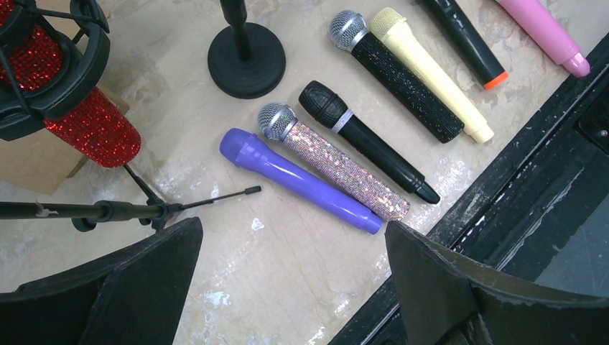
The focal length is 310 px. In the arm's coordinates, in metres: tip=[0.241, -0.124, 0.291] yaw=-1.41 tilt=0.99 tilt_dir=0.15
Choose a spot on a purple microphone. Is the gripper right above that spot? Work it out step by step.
Purple microphone: at (244, 149)
Spot straight below the gripper: (296, 222)
Error right in the image ≈ -0.066 m
Error up in the image ≈ 0.091 m
Image right, in the arm's axes = (cos(yaw), sin(yaw)) = (cos(-1.41), sin(-1.41)) = (0.160, -0.987)
Image up, in the arm's axes = (-sin(yaw), cos(yaw)) = (0.987, 0.160)
Move = error right · image right + error up · image up = -0.066 · (0.160, -0.987) + 0.091 · (0.987, 0.160) = (0.079, 0.080) m
New position = tip + move = (0.241, -0.124) + (0.079, 0.080) = (0.320, -0.044) m
Distance to move = √(0.079² + 0.080²) = 0.112 m
Lined up (within 0.02 m)? 0.112 ≥ 0.02, so no
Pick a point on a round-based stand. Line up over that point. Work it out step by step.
Round-based stand: at (248, 78)
Spot straight below the gripper: (296, 222)
Error right in the image ≈ -0.070 m
Error up in the image ≈ 0.196 m
Image right, in the arm's axes = (cos(yaw), sin(yaw)) = (cos(-1.41), sin(-1.41)) = (0.160, -0.987)
Image up, in the arm's axes = (-sin(yaw), cos(yaw)) = (0.987, 0.160)
Move = error right · image right + error up · image up = -0.070 · (0.160, -0.987) + 0.196 · (0.987, 0.160) = (0.182, 0.100) m
New position = tip + move = (0.241, -0.124) + (0.182, 0.100) = (0.423, -0.024) m
Distance to move = √(0.182² + 0.100²) = 0.208 m
Lined up already (within 0.02 m)? 0.208 ≥ 0.02, so no
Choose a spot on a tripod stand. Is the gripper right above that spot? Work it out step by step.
Tripod stand: at (155, 213)
Spot straight below the gripper: (296, 222)
Error right in the image ≈ -0.164 m
Error up in the image ≈ 0.009 m
Image right, in the arm's axes = (cos(yaw), sin(yaw)) = (cos(-1.41), sin(-1.41)) = (0.160, -0.987)
Image up, in the arm's axes = (-sin(yaw), cos(yaw)) = (0.987, 0.160)
Move = error right · image right + error up · image up = -0.164 · (0.160, -0.987) + 0.009 · (0.987, 0.160) = (-0.017, 0.163) m
New position = tip + move = (0.241, -0.124) + (-0.017, 0.163) = (0.224, 0.039) m
Distance to move = √((-0.017)² + 0.163²) = 0.164 m
Lined up (within 0.02 m)? 0.164 ≥ 0.02, so no
